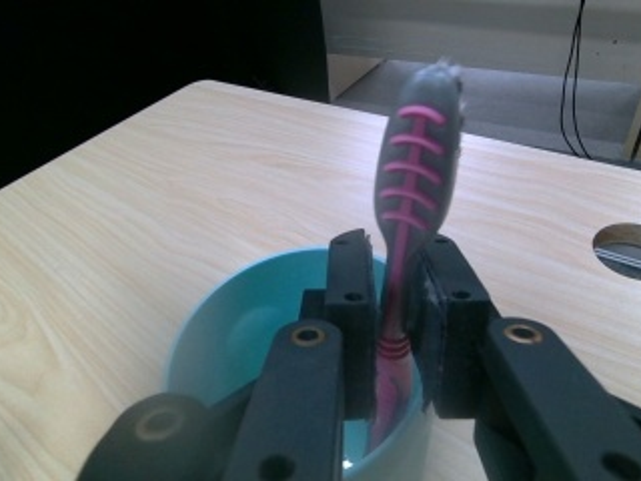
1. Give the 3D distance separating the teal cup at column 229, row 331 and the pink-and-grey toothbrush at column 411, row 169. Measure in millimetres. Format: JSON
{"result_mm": 118}
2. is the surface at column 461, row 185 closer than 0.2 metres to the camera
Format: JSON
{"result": false}
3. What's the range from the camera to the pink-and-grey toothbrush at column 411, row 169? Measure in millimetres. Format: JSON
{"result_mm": 79}
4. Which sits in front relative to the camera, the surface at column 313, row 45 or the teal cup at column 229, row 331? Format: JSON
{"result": "teal cup at column 229, row 331"}
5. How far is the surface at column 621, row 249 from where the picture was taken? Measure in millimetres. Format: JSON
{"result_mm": 285}
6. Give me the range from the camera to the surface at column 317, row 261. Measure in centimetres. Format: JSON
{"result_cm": 17.2}
